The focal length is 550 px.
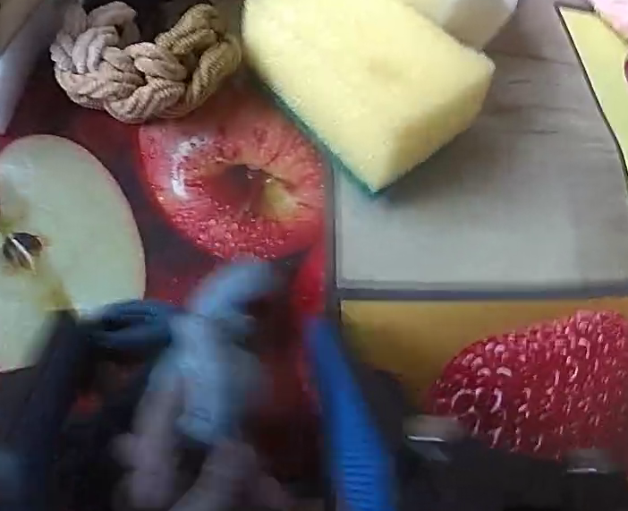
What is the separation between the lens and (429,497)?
0.242ft

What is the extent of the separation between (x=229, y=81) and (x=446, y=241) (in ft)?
0.252

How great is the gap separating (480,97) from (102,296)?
113mm

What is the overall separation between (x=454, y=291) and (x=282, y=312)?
46mm

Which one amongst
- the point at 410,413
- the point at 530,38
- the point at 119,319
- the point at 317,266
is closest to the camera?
the point at 410,413

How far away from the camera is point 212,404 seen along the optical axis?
3.89 inches

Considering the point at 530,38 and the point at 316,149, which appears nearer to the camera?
the point at 316,149

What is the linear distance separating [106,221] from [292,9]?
74mm

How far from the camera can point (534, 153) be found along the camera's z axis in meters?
0.165

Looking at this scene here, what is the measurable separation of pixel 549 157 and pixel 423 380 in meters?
0.084

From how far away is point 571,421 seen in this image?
13.4 centimetres

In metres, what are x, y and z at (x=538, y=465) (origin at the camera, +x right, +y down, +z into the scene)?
(0.038, 0.034, 0.080)

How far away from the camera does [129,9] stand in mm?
137

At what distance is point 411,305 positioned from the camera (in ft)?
0.456

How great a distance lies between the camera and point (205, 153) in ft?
0.478

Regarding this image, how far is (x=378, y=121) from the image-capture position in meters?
0.129

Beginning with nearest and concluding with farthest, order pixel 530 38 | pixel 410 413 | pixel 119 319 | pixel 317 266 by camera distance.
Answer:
pixel 410 413, pixel 119 319, pixel 317 266, pixel 530 38

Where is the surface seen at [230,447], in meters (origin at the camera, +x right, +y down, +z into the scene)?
(-0.014, 0.035, 0.096)

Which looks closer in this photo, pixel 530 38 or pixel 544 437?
pixel 544 437

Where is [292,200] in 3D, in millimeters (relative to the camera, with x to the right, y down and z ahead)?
(-5, -14, 145)

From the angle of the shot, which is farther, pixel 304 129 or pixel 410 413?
pixel 304 129

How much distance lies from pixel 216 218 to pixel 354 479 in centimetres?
7.8

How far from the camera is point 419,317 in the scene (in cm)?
13.8
